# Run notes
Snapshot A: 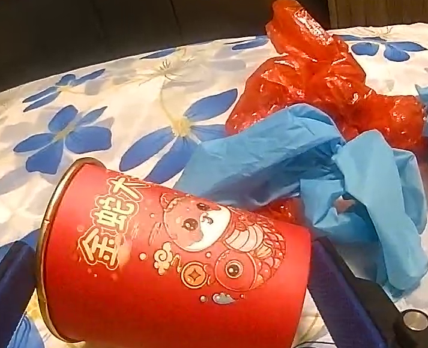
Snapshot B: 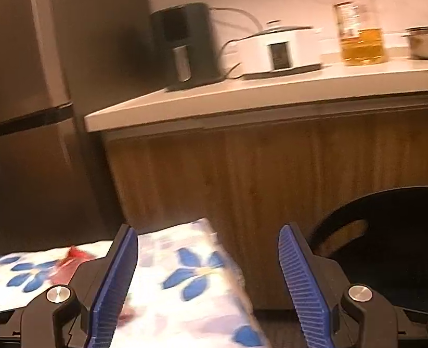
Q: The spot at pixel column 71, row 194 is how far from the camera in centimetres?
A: 85.1
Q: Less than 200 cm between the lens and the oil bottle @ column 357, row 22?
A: yes
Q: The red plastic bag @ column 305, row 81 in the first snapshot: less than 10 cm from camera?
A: no
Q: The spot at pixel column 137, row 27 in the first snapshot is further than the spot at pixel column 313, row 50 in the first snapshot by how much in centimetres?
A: 85.7
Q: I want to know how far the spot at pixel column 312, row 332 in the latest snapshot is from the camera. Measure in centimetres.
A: 7.8
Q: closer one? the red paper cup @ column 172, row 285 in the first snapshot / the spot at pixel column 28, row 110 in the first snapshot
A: red paper cup @ column 172, row 285 in the first snapshot
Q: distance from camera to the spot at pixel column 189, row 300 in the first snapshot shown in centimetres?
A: 10.3
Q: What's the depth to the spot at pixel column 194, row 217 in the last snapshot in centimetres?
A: 90.5
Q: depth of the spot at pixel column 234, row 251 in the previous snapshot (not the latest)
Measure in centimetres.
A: 10.7
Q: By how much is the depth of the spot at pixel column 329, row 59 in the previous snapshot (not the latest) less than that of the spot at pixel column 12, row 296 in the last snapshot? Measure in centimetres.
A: 14.8
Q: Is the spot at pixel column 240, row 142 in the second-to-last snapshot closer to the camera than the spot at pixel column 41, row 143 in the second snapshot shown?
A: yes
